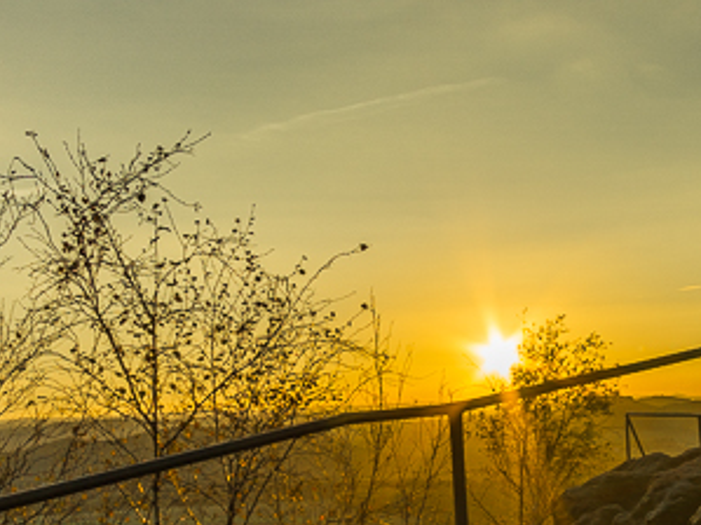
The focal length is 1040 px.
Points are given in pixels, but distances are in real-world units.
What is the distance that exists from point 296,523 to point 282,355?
137cm

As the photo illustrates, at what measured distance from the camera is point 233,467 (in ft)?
26.3

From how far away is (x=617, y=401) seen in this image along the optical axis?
13596mm

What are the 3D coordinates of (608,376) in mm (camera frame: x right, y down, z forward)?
(1059, 473, 4165)

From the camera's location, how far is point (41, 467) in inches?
332

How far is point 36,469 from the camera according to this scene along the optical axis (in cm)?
842

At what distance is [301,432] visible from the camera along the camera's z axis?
11.9ft

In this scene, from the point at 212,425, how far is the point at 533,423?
12.6ft

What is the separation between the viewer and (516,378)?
13.4m

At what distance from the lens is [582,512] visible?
7726 millimetres

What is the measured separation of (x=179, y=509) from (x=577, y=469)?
6.44m

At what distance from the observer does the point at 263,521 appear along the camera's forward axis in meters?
8.26

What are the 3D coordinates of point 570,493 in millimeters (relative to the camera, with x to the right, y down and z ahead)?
(1778, 1870, 8131)

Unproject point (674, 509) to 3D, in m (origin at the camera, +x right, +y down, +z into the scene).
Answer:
(2.16, 1.66, 6.68)

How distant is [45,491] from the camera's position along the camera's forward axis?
294 cm

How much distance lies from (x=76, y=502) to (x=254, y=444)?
5.33 m

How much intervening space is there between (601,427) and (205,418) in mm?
7163
